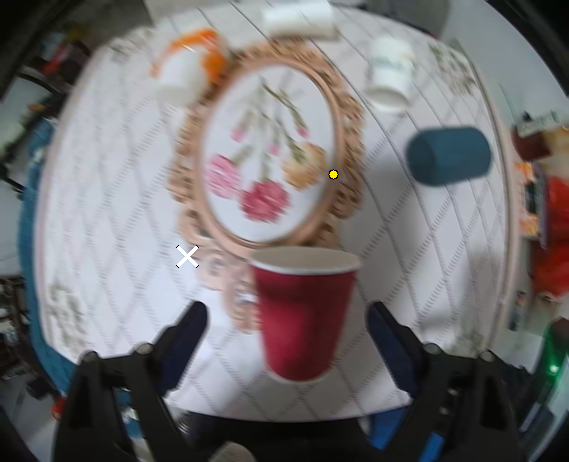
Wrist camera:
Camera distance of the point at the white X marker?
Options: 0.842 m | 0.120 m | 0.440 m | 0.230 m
0.230 m
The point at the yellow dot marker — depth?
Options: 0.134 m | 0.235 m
0.235 m
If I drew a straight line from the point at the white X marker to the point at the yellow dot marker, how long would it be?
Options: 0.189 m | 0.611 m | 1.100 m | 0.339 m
0.189 m
